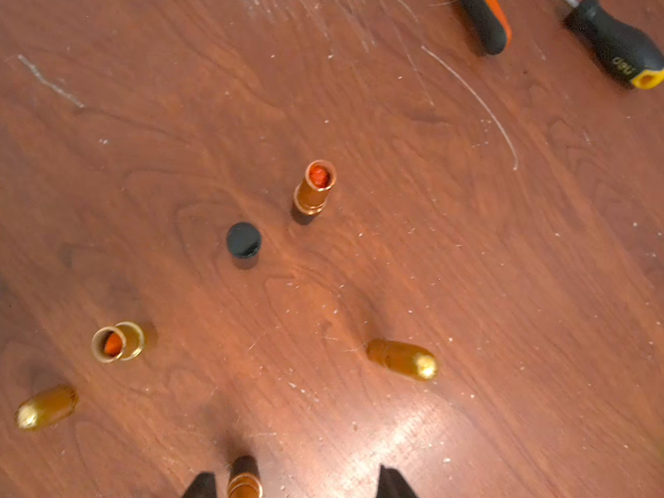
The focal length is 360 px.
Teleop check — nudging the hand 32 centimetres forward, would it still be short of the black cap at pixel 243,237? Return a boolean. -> false
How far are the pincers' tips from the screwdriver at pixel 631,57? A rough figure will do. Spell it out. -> forty centimetres
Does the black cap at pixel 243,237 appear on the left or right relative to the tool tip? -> left
